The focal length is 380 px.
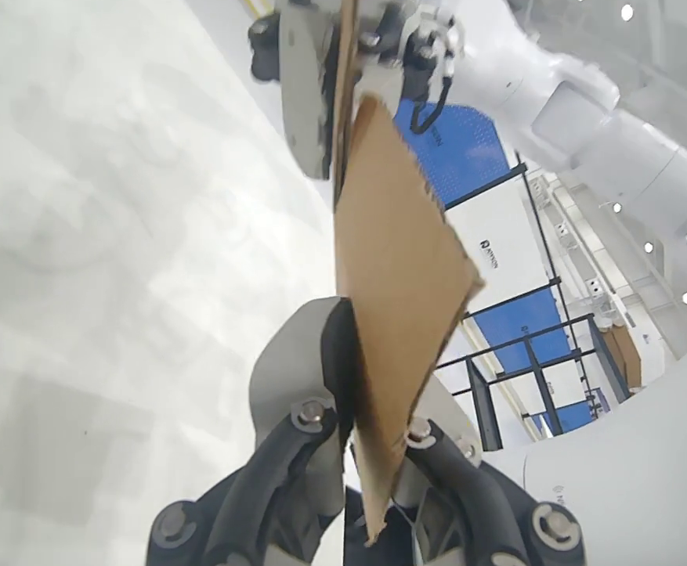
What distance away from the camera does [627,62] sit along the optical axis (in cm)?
497.6

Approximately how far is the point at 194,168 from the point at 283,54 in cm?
24.8

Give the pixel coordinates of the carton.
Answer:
(399, 264)

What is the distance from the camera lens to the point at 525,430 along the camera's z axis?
14.065 feet

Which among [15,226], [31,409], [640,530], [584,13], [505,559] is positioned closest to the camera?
[505,559]

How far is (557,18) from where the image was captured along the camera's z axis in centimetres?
558.1

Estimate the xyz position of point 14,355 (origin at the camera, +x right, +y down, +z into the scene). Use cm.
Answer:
(-16.8, 3.7, 19.1)

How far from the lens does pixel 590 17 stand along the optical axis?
17.126ft

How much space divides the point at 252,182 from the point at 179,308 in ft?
0.757

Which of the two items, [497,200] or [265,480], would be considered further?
[497,200]

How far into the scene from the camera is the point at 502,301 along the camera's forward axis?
3.692m

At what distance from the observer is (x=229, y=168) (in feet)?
1.474

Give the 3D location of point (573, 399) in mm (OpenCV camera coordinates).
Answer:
(2428, 1211, 3639)

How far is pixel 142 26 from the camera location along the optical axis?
1.332 ft

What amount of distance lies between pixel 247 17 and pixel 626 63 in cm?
527.6

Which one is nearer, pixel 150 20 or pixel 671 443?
pixel 671 443

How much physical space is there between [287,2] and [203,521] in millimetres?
197

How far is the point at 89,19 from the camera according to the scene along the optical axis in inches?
13.51
